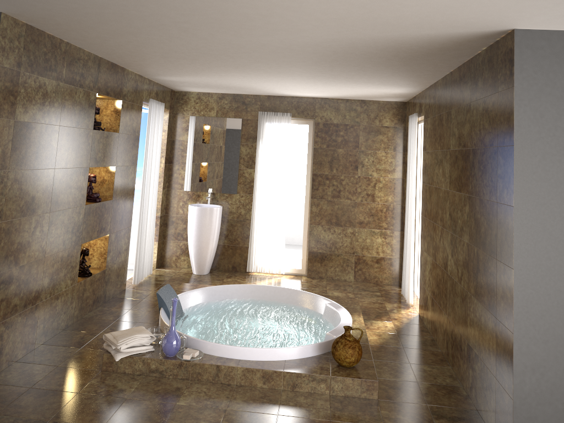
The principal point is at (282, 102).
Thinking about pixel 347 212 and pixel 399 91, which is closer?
pixel 399 91

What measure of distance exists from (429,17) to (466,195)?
1.64 meters

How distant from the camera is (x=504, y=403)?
279 cm

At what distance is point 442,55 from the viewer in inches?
147

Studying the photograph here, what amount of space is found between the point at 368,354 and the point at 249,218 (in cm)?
316

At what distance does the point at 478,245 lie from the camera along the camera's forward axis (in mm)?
3383

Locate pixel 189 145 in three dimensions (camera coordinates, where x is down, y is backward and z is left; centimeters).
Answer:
(62, -688, 133)

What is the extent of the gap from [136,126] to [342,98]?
2848mm

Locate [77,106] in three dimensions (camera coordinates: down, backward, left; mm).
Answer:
(36, -4264, 1833)

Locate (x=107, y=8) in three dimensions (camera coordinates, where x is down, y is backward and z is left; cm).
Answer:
(-59, -300, 110)

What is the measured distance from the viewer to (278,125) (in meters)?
6.78

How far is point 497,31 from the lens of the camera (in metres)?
3.00

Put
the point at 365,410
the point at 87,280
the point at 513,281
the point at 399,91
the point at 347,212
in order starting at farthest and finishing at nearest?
1. the point at 347,212
2. the point at 399,91
3. the point at 87,280
4. the point at 365,410
5. the point at 513,281

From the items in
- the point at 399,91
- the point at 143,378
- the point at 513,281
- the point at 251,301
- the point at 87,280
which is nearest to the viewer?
the point at 513,281

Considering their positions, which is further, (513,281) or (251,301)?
(251,301)

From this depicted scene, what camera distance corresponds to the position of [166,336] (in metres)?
3.52

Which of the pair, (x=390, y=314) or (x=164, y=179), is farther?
(x=164, y=179)

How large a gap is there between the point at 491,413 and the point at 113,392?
8.05 ft

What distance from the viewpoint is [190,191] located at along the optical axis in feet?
22.3

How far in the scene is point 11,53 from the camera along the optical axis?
11.0 feet

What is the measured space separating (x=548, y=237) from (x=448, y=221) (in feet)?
4.80

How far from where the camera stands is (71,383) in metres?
3.29

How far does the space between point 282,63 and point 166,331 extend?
2495 mm
